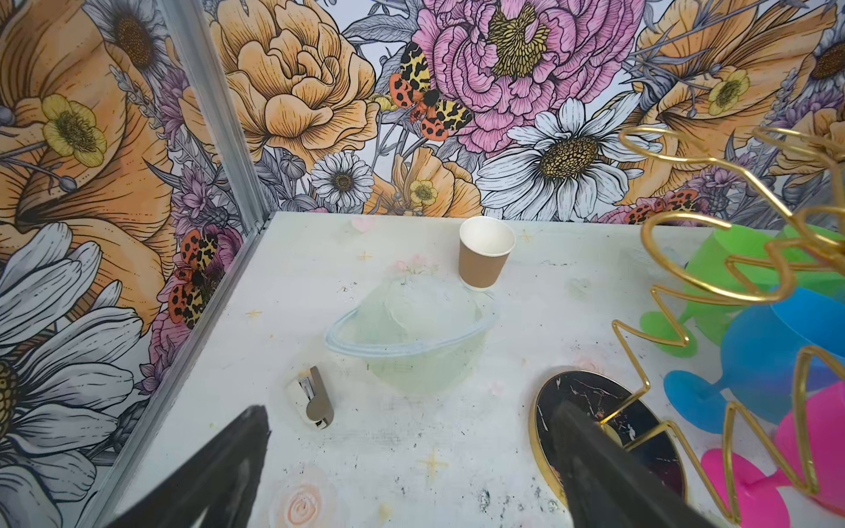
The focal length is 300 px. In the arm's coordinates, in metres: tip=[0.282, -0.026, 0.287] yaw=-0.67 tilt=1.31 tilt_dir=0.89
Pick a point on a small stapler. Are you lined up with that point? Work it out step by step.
Small stapler: at (313, 401)
Spot straight below the gripper: below the picture
Error right in the picture ≈ -0.100 m
Error up in the picture ≈ 0.116 m
Picture right, in the arm's axes = (cos(yaw), sin(yaw)) = (cos(-0.67), sin(-0.67)) = (0.784, -0.621)
Picture up, in the arm's axes = (-sin(yaw), cos(yaw)) = (0.621, 0.784)
Move = error right × picture right + error up × picture up = -0.100 × (0.784, -0.621) + 0.116 × (0.621, 0.784) = (-0.006, 0.153) m
New position = tip + move = (0.282, -0.026) + (-0.006, 0.153) = (0.276, 0.127) m
Distance to move = √((-0.006)² + 0.153²) = 0.153 m
Lined up (within 0.02 m)? 0.153 ≥ 0.02, so no
